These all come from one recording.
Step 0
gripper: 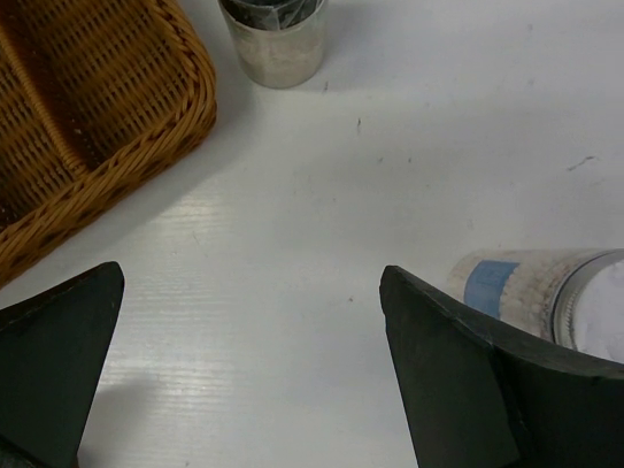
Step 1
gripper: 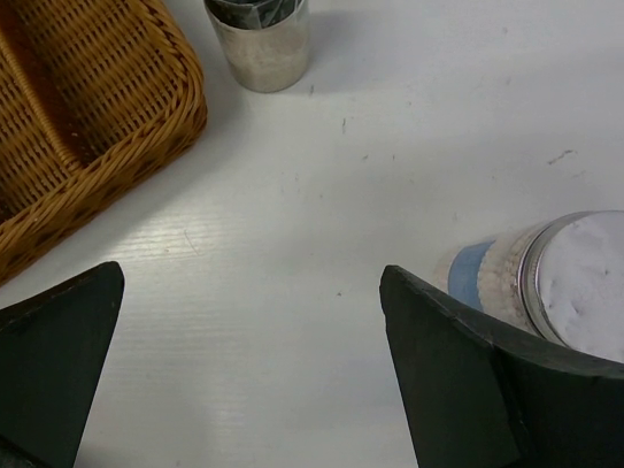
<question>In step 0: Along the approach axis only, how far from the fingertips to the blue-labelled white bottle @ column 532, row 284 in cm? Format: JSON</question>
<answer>{"value_cm": 2.1}</answer>
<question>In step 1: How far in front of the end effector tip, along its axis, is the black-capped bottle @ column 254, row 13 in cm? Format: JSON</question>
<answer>{"value_cm": 16.1}</answer>
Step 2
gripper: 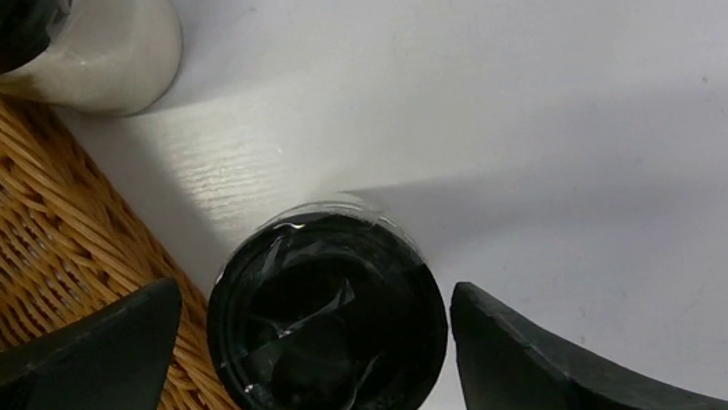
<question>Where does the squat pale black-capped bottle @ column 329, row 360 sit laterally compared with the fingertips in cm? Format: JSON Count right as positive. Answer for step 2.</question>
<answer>{"right_cm": 0.5}</answer>
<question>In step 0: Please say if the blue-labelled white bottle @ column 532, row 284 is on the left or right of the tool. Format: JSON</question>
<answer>{"value": "right"}</answer>
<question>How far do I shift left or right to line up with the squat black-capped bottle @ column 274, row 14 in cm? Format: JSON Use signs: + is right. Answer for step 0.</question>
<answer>{"right_cm": 0.8}</answer>
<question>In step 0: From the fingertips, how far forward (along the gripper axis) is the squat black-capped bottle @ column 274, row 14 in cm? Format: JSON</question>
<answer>{"value_cm": 14.4}</answer>
